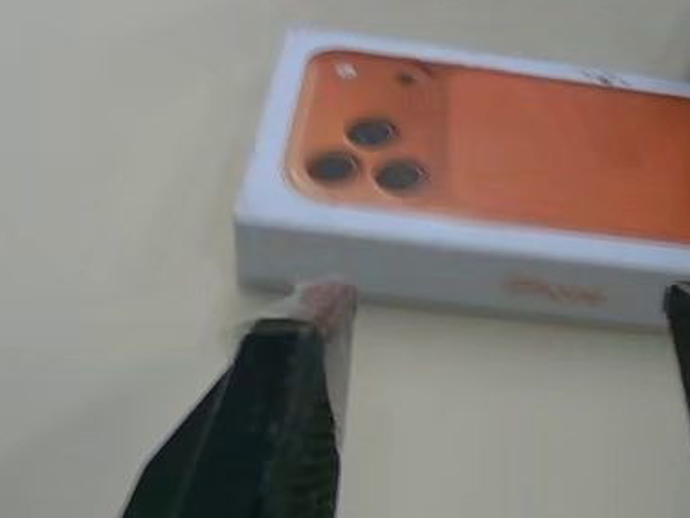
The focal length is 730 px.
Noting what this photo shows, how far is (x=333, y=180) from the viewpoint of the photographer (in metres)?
0.193

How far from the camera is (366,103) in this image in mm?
214

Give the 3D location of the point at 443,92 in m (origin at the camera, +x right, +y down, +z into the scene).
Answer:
(0.030, -0.051, 0.220)

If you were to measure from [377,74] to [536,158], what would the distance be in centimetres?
5.6

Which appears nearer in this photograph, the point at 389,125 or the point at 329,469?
the point at 329,469

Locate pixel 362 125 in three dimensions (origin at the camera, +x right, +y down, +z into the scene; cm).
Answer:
(0.5, -3.8, 20.7)

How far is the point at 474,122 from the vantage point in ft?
0.697

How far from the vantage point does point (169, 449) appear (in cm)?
6.9

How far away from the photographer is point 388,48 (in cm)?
23.2

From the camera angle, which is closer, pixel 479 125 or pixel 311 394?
pixel 311 394

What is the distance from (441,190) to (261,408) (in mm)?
133

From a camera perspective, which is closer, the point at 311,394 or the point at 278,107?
the point at 311,394

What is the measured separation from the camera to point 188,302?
19.8 centimetres

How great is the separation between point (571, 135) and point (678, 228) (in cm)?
4.3

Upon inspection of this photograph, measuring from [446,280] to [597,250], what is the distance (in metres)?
0.040

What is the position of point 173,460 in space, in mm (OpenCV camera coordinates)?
(-15, 18, 68)

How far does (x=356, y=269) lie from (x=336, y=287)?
87 millimetres

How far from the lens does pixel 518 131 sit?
212 millimetres

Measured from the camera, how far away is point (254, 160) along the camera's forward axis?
0.196 metres

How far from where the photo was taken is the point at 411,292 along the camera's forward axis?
0.197 meters
